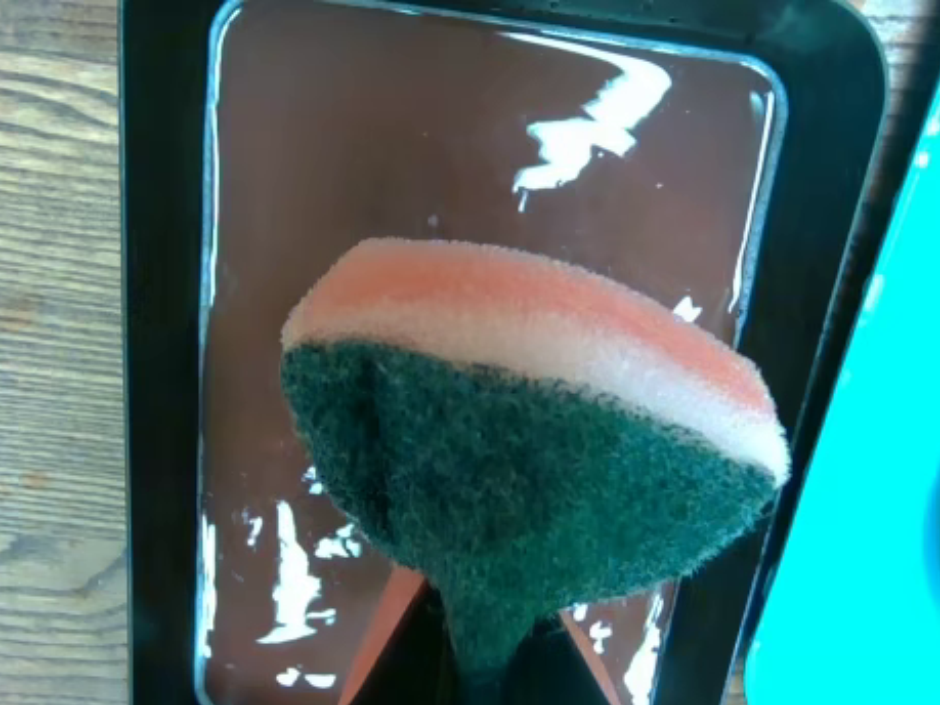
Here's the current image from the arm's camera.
### Say which is nearer to the lens: the sponge or the black tray. Answer in JSON.
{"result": "sponge"}

### Estimate the sponge's real width, not how big it looks in the image. Give it in meters. A rough figure will do. Answer in JSON.
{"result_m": 0.04}

